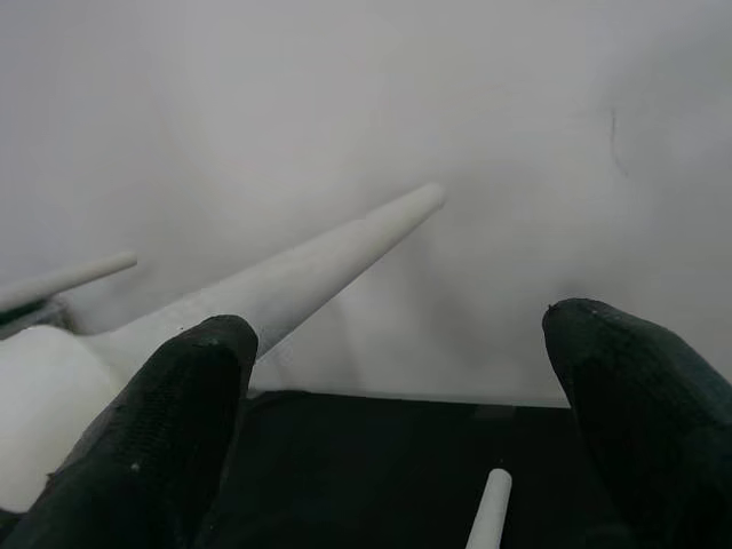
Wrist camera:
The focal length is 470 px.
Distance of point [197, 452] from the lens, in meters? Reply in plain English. Point [197, 452] has a depth from the camera of 0.068 meters.
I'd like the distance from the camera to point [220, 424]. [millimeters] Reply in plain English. Point [220, 424] has a depth from the camera of 75 millimeters.
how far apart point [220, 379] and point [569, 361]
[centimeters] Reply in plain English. Between point [220, 379] and point [569, 361], the distance is 6.2 centimeters.
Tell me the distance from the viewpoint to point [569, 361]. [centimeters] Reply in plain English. Along the camera's viewing axis, point [569, 361] is 8.5 centimeters out.
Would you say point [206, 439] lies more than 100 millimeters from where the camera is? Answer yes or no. no
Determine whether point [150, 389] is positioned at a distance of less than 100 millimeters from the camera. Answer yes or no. yes
